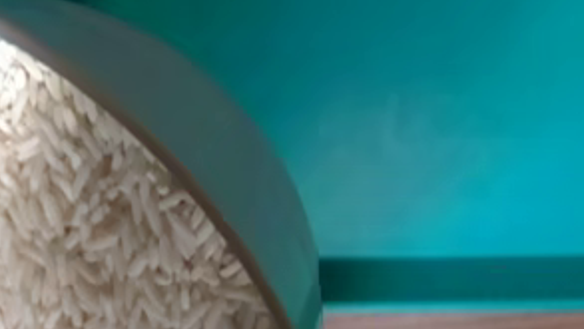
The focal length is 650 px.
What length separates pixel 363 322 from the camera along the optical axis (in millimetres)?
272

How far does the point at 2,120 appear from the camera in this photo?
0.378 ft

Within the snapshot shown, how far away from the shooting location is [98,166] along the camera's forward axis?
4.37 inches

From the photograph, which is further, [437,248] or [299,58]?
[437,248]

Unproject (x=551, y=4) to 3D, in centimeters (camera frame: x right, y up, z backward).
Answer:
(8.1, 5.0, -19.6)

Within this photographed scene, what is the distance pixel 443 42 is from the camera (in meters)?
0.206

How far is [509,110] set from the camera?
0.704 ft

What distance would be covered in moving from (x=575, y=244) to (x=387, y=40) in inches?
4.16

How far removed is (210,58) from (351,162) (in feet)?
0.202

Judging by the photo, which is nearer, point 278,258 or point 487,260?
point 278,258

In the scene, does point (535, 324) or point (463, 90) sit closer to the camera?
point (463, 90)

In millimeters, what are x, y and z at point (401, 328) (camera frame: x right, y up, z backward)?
(46, -68, -271)

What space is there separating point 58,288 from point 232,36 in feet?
0.387

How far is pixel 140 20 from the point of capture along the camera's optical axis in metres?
0.215

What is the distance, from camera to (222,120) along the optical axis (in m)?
0.095

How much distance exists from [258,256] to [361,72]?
0.150 meters

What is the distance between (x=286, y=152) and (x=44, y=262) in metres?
0.125

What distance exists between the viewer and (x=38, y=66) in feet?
0.366

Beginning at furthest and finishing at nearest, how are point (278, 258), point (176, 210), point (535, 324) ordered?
point (535, 324) > point (176, 210) > point (278, 258)

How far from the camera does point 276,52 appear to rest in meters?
0.215

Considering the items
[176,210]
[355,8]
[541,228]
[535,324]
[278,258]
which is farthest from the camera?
[535,324]

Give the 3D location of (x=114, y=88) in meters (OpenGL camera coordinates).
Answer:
(-0.019, 0.008, -0.071)

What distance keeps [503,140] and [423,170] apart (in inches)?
1.16
